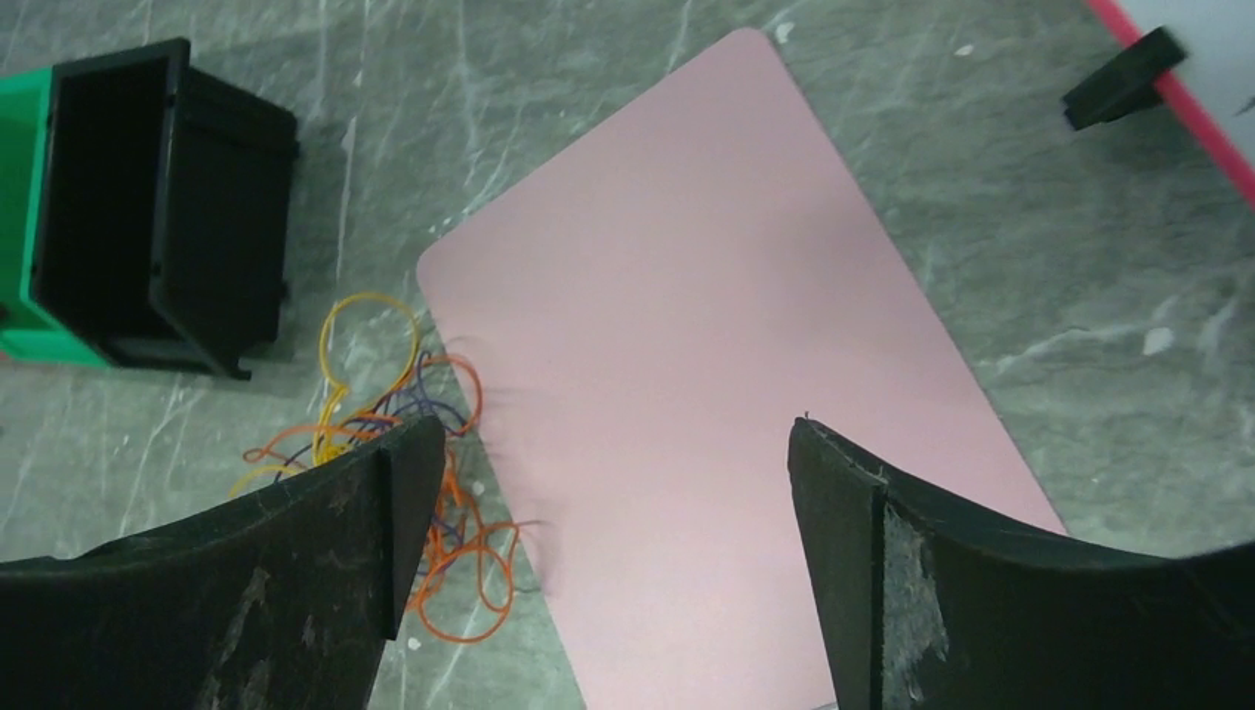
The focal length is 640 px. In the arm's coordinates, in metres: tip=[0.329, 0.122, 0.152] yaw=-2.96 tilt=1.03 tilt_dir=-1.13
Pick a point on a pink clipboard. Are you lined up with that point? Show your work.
Pink clipboard: pixel (677, 302)
Going straight down, the gripper lands at: (756, 426)
Error right in the picture ≈ -0.035 m
Error up in the picture ≈ 0.057 m
Picture right, in the arm's axes = (cos(yaw), sin(yaw)) = (cos(-2.96), sin(-2.96)) = (-0.984, -0.181)
Picture up, in the arm's axes = (-sin(yaw), cos(yaw)) = (0.181, -0.984)
Move = error right × picture right + error up × picture up = -0.035 × (-0.984, -0.181) + 0.057 × (0.181, -0.984) = (0.045, -0.050) m
Goal = tip + move = (0.329, 0.122) + (0.045, -0.050) = (0.374, 0.072) m
Distance to move = √(0.045² + (-0.050)²) = 0.067 m
Lined up (within 0.02 m)? 0.067 ≥ 0.02, so no
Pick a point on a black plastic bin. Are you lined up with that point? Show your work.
Black plastic bin: pixel (172, 148)
Going straight down, the gripper lands at: (756, 426)
Error right in the picture ≈ -0.284 m
Error up in the picture ≈ 0.144 m
Picture right, in the arm's axes = (cos(yaw), sin(yaw)) = (cos(-2.96), sin(-2.96)) = (-0.984, -0.181)
Picture up, in the arm's axes = (-sin(yaw), cos(yaw)) = (0.181, -0.984)
Move = error right × picture right + error up × picture up = -0.284 × (-0.984, -0.181) + 0.144 × (0.181, -0.984) = (0.306, -0.090) m
Goal = tip + move = (0.329, 0.122) + (0.306, -0.090) = (0.635, 0.032) m
Distance to move = √(0.306² + (-0.090)²) = 0.319 m
Lined up (within 0.02 m)? 0.319 ≥ 0.02, so no
